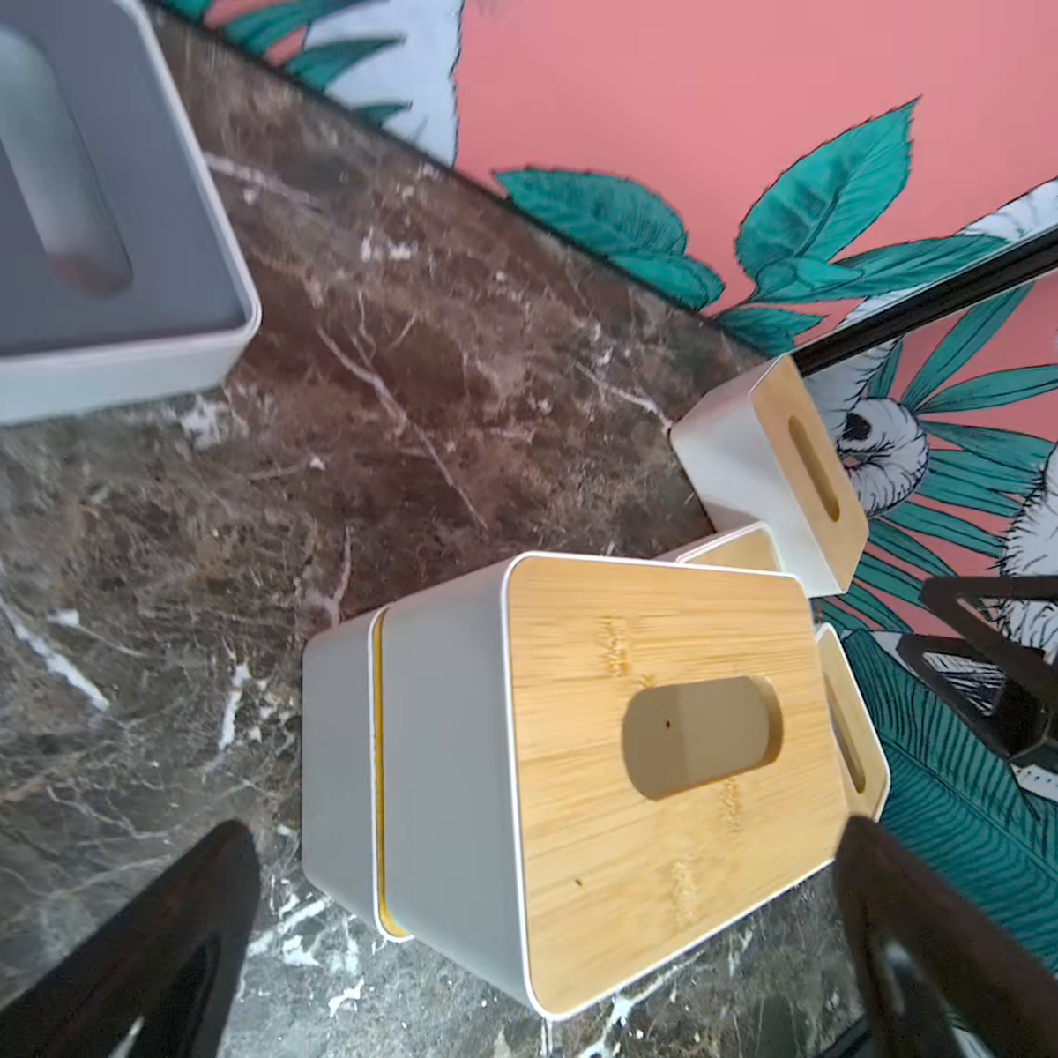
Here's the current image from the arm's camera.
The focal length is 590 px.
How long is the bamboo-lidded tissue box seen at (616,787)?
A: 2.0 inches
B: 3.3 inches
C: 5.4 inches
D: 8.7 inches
D: 8.7 inches
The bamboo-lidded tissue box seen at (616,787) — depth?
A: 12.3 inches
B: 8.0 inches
B: 8.0 inches
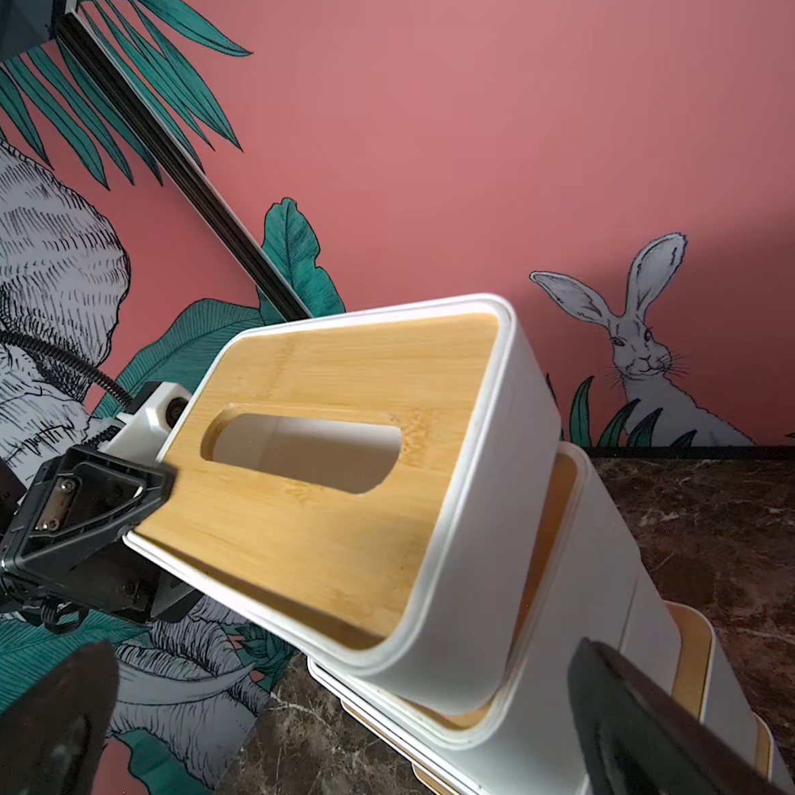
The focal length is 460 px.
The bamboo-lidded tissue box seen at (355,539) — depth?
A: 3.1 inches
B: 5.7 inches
B: 5.7 inches
